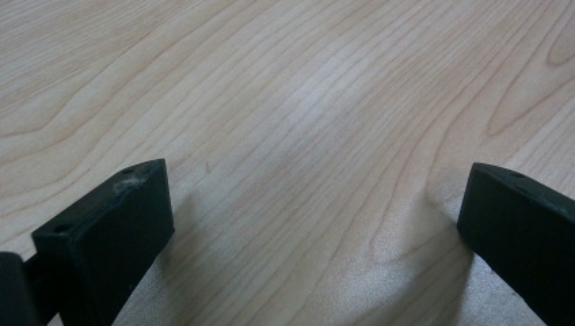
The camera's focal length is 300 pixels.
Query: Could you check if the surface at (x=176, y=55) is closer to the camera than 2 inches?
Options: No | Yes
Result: No
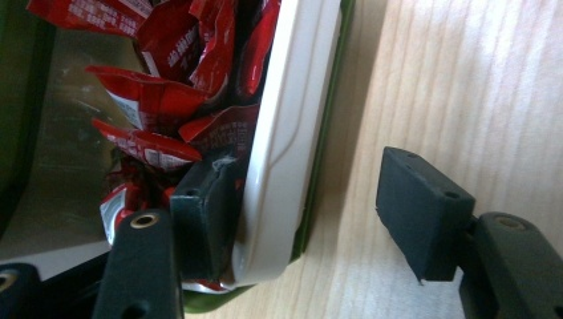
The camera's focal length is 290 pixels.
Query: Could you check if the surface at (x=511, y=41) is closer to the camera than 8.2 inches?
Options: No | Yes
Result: Yes
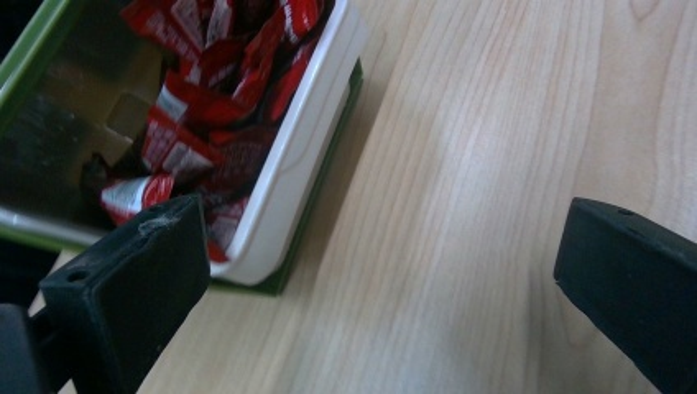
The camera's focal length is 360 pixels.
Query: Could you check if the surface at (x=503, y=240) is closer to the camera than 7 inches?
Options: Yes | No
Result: Yes
